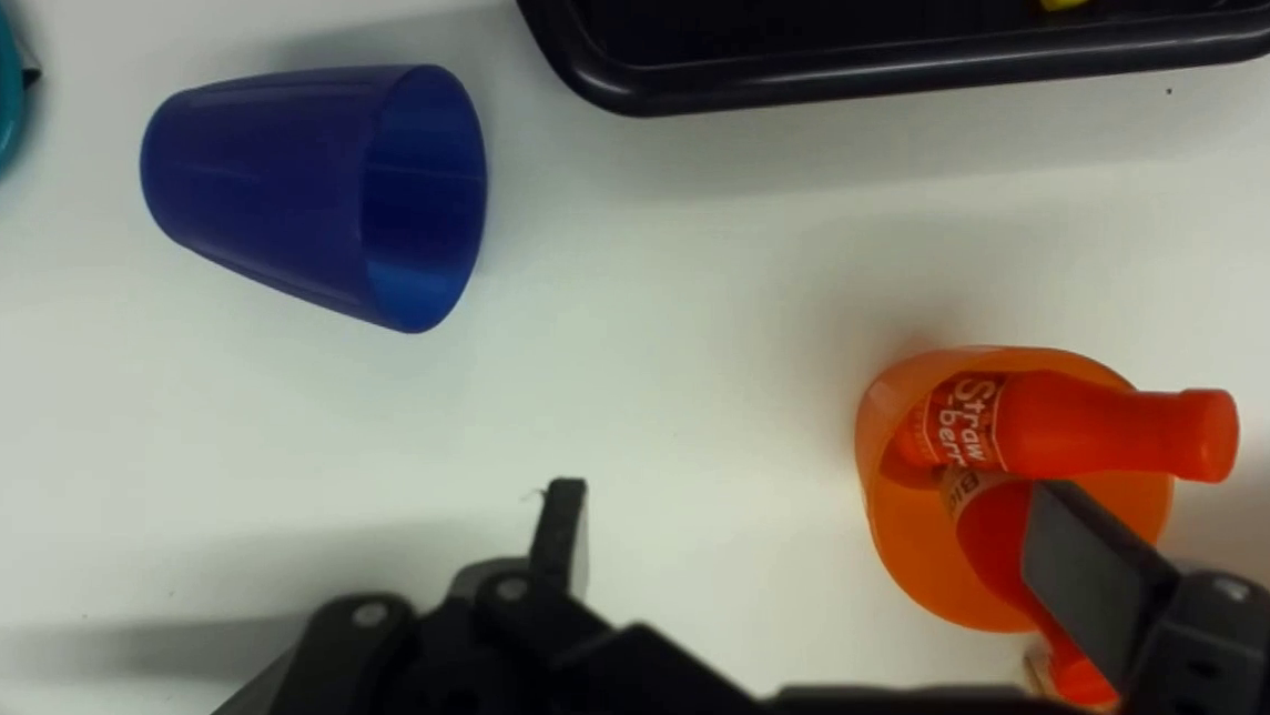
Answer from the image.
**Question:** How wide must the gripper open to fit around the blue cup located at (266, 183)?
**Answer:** 0.065 m

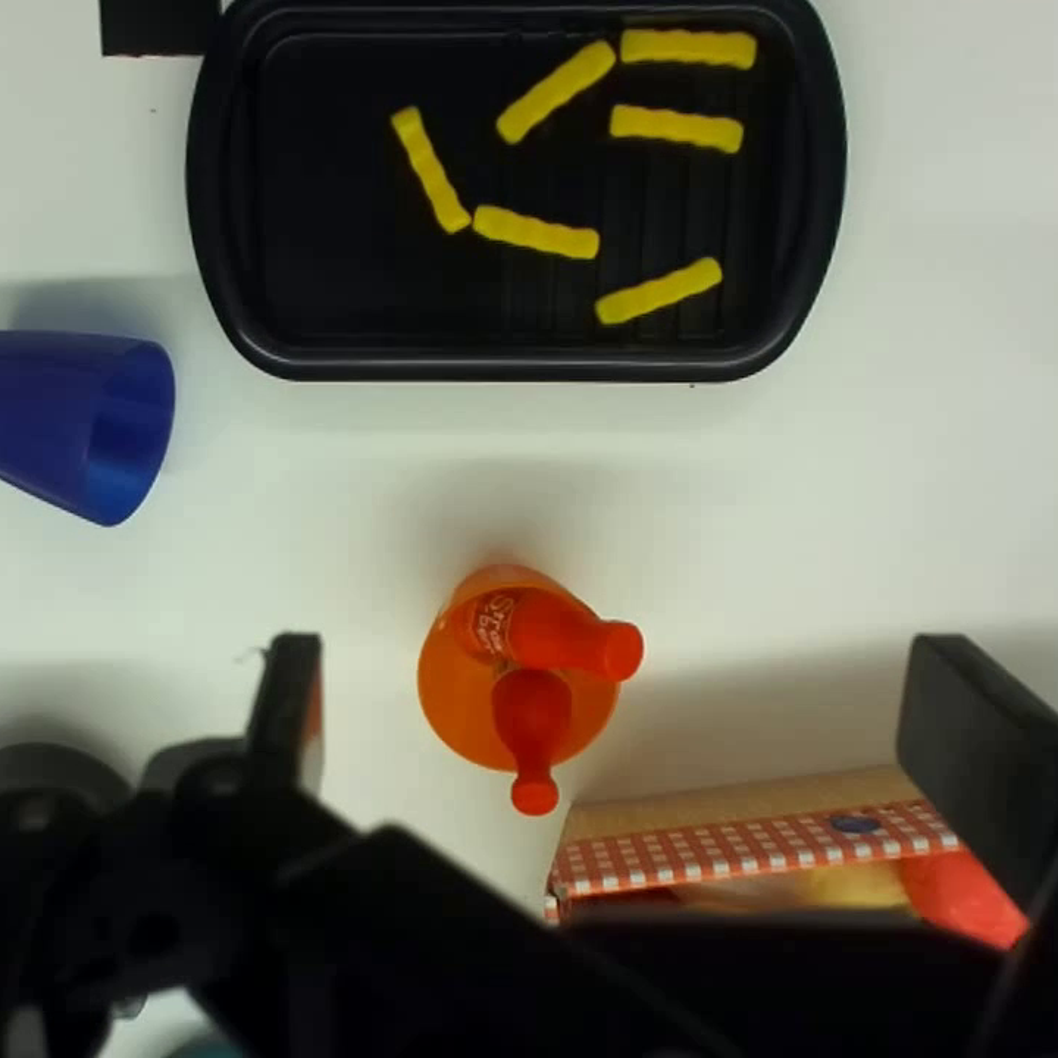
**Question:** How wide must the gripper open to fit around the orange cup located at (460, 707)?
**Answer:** 0.078 m

